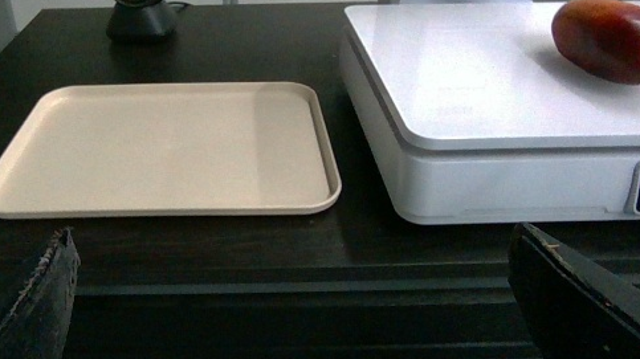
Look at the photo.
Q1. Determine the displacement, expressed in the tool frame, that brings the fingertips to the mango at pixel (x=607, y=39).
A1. 26.8 cm to the right, 7.7 cm down, 30.4 cm forward.

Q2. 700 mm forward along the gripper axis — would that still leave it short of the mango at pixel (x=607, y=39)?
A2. Nope.

